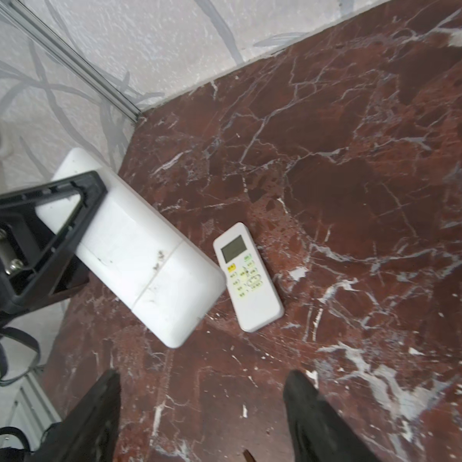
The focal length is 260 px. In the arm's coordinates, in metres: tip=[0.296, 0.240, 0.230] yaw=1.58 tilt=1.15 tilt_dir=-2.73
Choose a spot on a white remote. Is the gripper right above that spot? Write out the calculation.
White remote: pixel (255, 300)
Where the gripper would land: (351, 389)
Error right in the image ≈ -0.076 m
Error up in the image ≈ 0.087 m
Image right, in the arm's axes = (cos(yaw), sin(yaw)) = (cos(1.58), sin(1.58)) = (-0.009, 1.000)
Image up, in the arm's axes = (-sin(yaw), cos(yaw)) = (-1.000, -0.009)
Move = error right × image right + error up × image up = -0.076 × (-0.009, 1.000) + 0.087 × (-1.000, -0.009) = (-0.086, -0.077) m
New position = tip + move = (0.296, 0.240) + (-0.086, -0.077) = (0.210, 0.163) m
Distance to move = √((-0.086)² + (-0.077)²) = 0.115 m
Lined up (within 0.02 m)? 0.115 ≥ 0.02, so no
